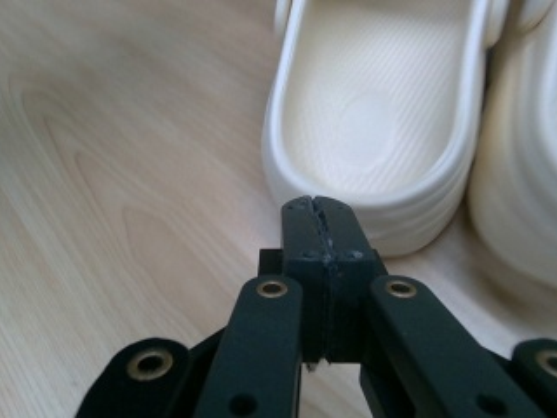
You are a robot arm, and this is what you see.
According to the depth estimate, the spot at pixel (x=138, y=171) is 0.216 metres from the camera.
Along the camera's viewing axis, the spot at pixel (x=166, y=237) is 0.190 metres out.
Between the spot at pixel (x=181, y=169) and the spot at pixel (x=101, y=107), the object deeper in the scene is the spot at pixel (x=101, y=107).
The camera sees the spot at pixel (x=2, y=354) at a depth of 0.176 metres.
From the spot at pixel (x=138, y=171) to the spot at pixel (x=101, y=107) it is 0.067 metres.
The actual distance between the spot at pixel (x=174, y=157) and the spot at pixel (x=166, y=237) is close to 0.051 metres.
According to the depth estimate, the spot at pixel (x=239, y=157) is 0.207 metres from the camera.
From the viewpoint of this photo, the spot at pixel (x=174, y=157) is 0.216 metres away.
